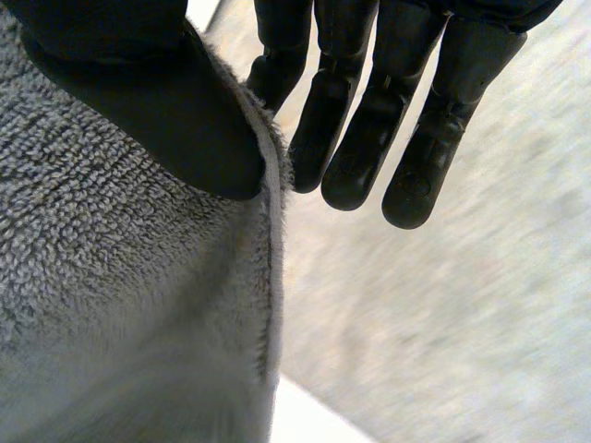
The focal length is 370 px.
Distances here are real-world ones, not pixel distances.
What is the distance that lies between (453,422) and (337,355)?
16.9 centimetres

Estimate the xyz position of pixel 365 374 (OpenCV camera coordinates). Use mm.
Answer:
(104, 222, 516)

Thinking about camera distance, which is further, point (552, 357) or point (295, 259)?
point (295, 259)

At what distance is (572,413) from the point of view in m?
0.405

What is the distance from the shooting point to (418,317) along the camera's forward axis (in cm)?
50.1

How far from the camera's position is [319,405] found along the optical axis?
1.736 ft

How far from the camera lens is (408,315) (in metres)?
0.507

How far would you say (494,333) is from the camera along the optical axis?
1.495 ft

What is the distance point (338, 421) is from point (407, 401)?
0.331 feet

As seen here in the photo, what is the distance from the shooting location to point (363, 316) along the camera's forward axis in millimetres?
536

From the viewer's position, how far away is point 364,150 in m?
0.129

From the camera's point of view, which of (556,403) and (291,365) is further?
(291,365)

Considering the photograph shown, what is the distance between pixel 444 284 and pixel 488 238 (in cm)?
8.5

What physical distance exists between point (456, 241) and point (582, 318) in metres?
0.161

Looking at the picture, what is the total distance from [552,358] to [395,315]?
18.6 centimetres

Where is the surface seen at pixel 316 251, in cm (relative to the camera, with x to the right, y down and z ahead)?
(3.9, 5.4, 59.3)

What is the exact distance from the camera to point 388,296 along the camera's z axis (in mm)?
526

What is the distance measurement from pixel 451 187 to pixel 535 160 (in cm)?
10.8

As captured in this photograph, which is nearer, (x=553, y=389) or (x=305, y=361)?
(x=553, y=389)

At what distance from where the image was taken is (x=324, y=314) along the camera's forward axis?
1.850 ft

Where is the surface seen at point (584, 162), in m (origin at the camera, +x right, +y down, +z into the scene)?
(0.367, -0.070, 0.452)
